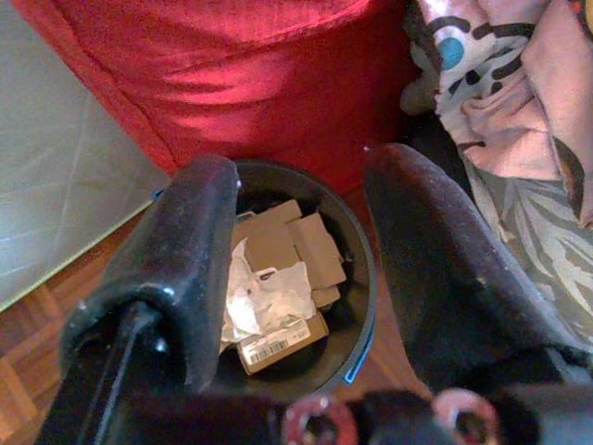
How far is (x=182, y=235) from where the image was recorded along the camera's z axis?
0.061 metres

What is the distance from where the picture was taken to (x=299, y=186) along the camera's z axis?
0.493 m

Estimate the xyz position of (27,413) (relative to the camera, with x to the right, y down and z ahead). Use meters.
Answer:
(-0.521, 0.382, 0.732)

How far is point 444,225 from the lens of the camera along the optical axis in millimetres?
62

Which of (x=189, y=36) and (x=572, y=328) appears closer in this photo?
(x=189, y=36)

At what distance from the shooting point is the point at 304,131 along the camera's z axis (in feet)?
1.637

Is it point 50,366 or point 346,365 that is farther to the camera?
point 50,366

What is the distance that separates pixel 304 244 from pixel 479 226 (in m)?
0.487

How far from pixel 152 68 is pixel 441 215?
0.264 meters

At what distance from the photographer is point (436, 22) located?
1.040 feet

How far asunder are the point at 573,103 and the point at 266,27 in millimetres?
244

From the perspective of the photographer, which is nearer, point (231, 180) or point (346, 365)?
point (231, 180)

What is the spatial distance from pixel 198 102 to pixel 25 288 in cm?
66.6

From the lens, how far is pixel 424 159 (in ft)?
0.270

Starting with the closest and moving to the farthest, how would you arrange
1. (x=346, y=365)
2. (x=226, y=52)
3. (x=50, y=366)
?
(x=226, y=52), (x=346, y=365), (x=50, y=366)

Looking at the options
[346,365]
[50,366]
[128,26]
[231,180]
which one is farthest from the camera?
[50,366]

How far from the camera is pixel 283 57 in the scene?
34.9 cm

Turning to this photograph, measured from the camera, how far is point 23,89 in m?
0.392

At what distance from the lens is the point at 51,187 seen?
544mm

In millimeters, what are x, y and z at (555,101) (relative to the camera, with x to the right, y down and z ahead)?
(209, -93, 294)

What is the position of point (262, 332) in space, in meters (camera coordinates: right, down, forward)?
(-0.046, 0.171, 0.558)

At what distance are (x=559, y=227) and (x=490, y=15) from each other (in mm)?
230

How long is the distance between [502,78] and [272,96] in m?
0.218
